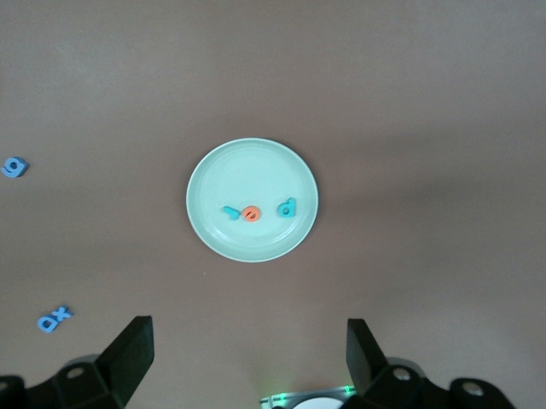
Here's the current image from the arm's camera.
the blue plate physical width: 19.9 cm
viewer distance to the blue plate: 52.0 cm
